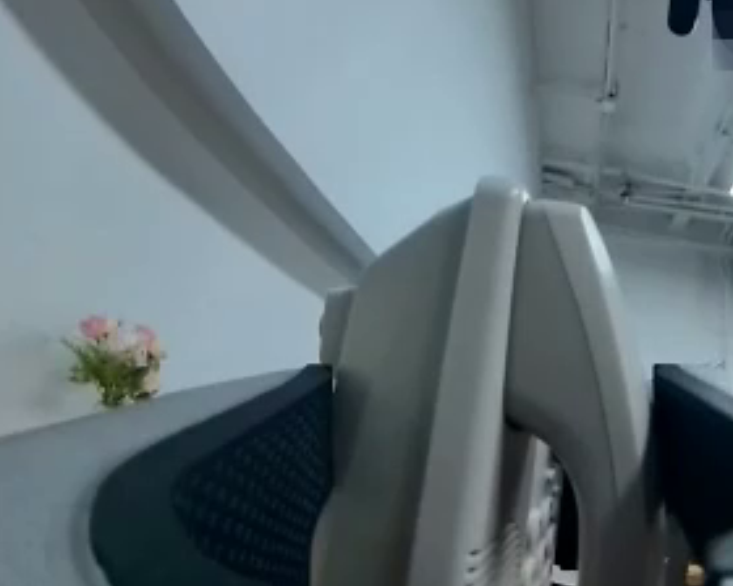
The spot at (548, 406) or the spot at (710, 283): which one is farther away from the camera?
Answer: spot at (710, 283)
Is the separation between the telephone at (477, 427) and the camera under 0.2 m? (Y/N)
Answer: Y
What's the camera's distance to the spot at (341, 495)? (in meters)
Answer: 0.12
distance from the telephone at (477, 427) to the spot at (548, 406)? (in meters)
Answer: 0.02
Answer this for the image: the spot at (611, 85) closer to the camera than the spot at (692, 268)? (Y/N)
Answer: Y
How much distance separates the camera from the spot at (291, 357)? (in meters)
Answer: 1.22
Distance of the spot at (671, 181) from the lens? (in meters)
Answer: 2.28
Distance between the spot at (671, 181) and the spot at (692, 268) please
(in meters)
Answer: 0.94
